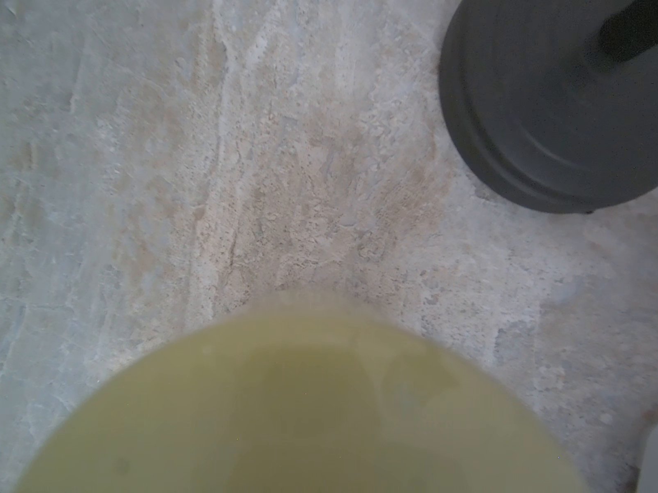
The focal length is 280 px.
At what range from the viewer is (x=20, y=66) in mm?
120

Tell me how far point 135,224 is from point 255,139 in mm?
66

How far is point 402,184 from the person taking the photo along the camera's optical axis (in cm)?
12.9

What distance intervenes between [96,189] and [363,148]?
0.12 meters

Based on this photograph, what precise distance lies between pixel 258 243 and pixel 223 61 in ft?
0.26

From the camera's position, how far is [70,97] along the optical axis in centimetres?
12.1

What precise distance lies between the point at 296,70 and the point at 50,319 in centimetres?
15.5

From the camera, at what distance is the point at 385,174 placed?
5.07 inches

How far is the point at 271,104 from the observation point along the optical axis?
0.415ft

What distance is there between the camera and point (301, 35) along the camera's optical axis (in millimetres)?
128

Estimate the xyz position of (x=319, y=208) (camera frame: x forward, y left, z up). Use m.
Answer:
(0.127, 0.005, 0.016)

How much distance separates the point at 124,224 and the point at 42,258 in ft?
0.14

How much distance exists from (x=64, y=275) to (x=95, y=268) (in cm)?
1.5

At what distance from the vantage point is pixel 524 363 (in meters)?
0.13

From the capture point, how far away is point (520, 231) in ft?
0.43

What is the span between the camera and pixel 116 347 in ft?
0.39

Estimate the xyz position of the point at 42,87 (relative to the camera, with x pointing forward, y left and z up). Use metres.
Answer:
(0.121, 0.132, 0.069)

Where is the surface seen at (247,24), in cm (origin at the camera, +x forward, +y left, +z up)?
(12.7, 3.7, 9.5)
